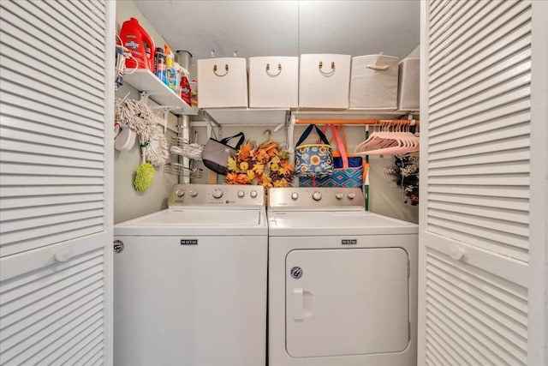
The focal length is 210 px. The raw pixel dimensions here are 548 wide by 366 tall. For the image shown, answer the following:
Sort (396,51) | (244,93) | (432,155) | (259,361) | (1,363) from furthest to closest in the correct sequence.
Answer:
(396,51) → (244,93) → (259,361) → (432,155) → (1,363)

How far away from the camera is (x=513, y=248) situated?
0.60m

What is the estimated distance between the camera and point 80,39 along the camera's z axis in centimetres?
77

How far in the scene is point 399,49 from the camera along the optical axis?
2.01m

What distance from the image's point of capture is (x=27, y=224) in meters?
0.62

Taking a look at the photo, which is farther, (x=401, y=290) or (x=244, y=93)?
(x=244, y=93)

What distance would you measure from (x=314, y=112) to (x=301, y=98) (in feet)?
0.73

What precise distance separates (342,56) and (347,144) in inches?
33.5

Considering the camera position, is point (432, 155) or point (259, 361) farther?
point (259, 361)

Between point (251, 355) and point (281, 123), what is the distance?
71.5 inches

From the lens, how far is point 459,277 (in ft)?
2.54

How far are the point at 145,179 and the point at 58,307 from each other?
0.95m

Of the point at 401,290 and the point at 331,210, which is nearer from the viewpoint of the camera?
the point at 401,290

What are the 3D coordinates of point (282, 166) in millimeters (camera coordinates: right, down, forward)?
(88, -159, 2041)

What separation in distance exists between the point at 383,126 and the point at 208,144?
1683 millimetres

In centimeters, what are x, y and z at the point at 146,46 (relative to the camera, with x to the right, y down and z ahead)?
(-82, -88, 134)

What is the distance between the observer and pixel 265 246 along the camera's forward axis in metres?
1.06

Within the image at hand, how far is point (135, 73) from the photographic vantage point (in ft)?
4.13

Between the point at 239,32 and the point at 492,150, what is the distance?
1897mm

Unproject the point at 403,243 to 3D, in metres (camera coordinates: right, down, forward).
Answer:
(0.70, 0.33, 1.13)

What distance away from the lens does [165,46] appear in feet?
4.97

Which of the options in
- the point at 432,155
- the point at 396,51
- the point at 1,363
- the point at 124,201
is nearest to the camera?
the point at 1,363

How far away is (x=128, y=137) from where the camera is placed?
131cm
